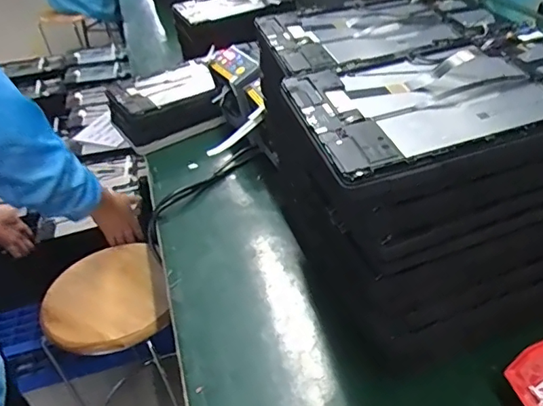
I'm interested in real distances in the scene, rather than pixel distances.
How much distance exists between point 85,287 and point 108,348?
180 millimetres

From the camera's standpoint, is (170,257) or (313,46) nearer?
(313,46)

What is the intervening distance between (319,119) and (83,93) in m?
1.702

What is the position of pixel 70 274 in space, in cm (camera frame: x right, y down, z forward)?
(-42.3, 15.5, 112.2)

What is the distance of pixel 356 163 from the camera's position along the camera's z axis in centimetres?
32.1

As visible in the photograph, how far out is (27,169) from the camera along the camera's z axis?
3.024ft

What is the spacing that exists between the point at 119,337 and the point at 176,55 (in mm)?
675

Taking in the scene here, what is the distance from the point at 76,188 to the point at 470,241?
2.544 feet

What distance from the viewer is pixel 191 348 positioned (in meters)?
0.541

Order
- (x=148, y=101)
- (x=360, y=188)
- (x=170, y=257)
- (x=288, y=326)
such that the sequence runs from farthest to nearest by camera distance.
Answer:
1. (x=148, y=101)
2. (x=170, y=257)
3. (x=288, y=326)
4. (x=360, y=188)

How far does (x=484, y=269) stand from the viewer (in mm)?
397

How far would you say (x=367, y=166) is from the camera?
318 mm

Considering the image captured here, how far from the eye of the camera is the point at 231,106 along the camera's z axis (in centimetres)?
86.9

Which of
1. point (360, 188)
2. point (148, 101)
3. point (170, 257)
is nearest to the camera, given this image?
point (360, 188)

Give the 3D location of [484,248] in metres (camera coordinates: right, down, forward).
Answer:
(0.170, 0.036, 0.382)

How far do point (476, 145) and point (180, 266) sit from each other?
0.435 m

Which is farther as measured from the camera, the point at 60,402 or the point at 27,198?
the point at 60,402

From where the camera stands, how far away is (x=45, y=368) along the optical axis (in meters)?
1.478

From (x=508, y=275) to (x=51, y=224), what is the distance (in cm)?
106.1

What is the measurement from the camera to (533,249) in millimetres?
405

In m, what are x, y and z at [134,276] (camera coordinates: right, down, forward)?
(-0.276, 0.153, 1.063)

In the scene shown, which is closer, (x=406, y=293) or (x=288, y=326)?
(x=406, y=293)

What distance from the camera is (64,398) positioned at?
1407mm
